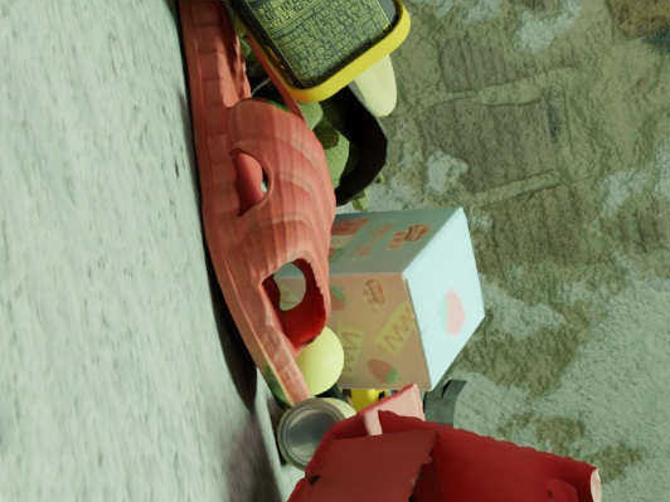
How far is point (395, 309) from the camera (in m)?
0.65
